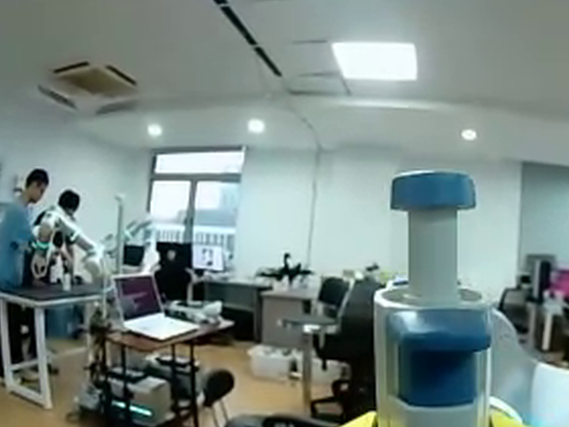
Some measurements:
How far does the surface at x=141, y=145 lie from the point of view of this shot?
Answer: 19.9 feet
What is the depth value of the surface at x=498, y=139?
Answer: 13.9 feet
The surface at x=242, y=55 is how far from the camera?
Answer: 10.9 feet
